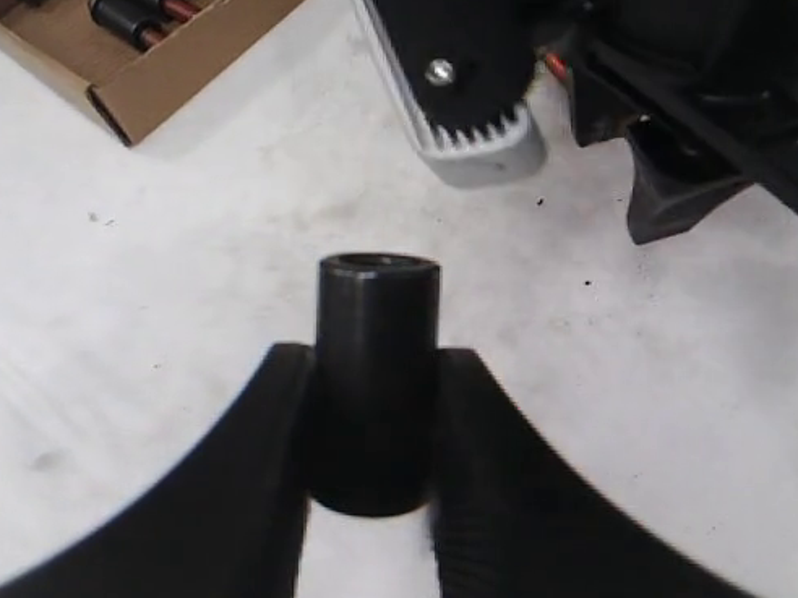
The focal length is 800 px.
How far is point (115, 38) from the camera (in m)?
0.415
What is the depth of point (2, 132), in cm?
39.3
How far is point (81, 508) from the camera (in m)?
0.271
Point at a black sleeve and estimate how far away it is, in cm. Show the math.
Pixel: (380, 383)
Endpoints: (362, 516), (384, 253)
Size in the image = sqrt((384 - 362)^2 + (516 - 253)^2) = 264 px
Physical size ≈ 3.6 cm
Depth = focal length * physical size / size in the image = 800 * 3.6 / 264 = 10.9 cm
